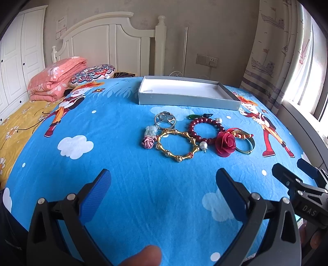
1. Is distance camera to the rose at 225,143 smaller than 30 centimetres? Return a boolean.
True
